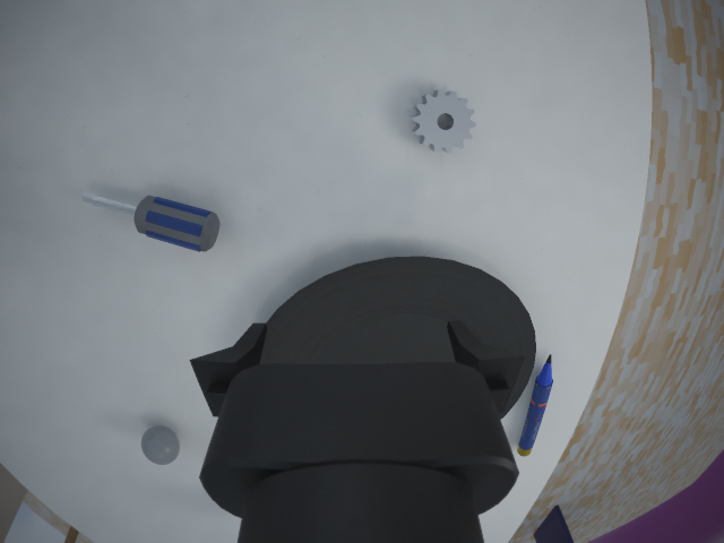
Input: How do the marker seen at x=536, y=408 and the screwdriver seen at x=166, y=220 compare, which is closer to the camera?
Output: the screwdriver
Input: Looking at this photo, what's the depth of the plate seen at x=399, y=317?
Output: roughly 9.0 inches
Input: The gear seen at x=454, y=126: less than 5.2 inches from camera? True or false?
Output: false
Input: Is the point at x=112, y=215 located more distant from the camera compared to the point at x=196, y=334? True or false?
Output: false
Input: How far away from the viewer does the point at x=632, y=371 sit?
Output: roughly 47.2 inches
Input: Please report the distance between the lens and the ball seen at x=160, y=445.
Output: roughly 10.0 inches
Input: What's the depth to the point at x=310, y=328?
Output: roughly 8.7 inches
